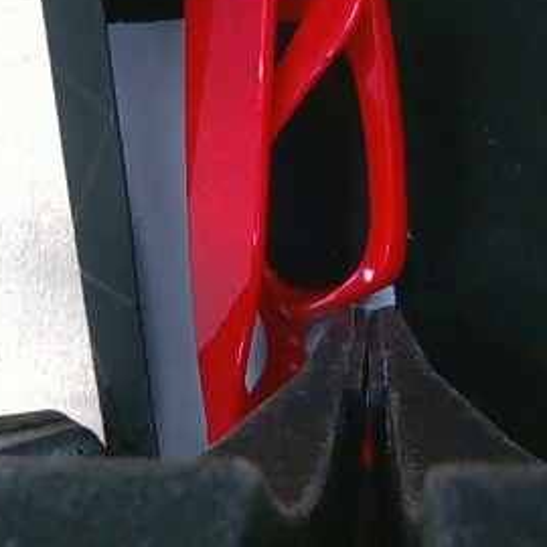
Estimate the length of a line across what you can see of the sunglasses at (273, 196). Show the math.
Real size ≈ 3.7 cm
Edges: (186, 199), (405, 192)
Apparent size = √((405 - 186)² + (199 - 192)²) = 219 px
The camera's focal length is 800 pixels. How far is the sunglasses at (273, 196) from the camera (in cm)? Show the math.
Depth = focal length · real size / apparent size = 800 · 3.7 / 219 = 13.5 cm
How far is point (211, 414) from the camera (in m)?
0.139
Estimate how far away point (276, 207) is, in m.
0.141
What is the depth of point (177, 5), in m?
0.138
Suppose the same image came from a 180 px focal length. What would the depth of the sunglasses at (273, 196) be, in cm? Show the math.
Depth = focal length · real size / apparent size = 180 · 3.7 / 219 = 3.0 cm
